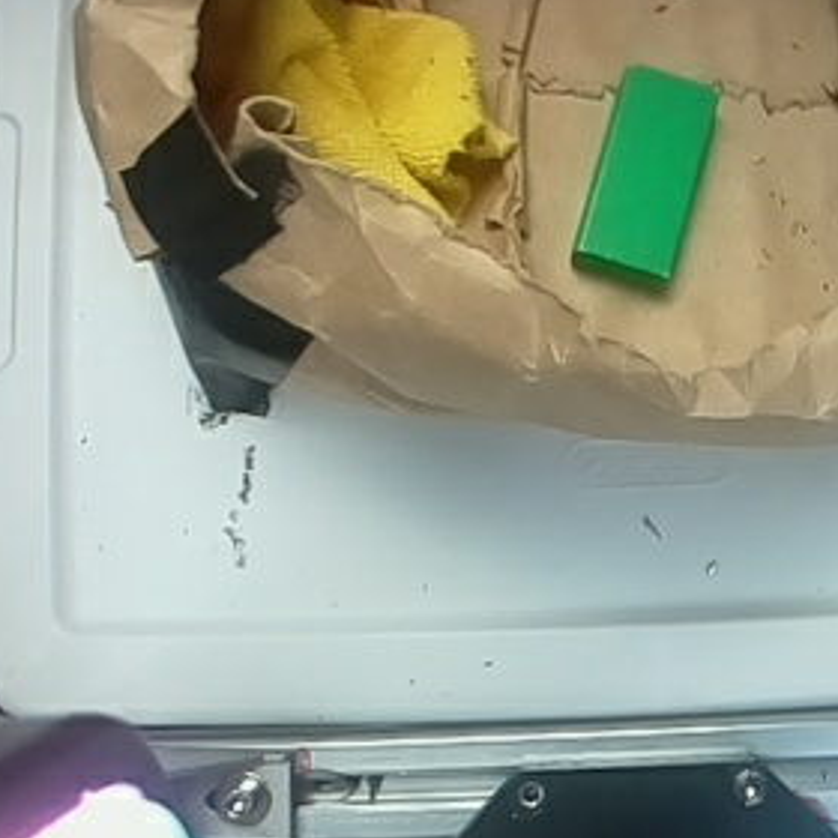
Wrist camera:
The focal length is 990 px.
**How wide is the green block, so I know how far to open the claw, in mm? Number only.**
31

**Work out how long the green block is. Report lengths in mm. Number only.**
62

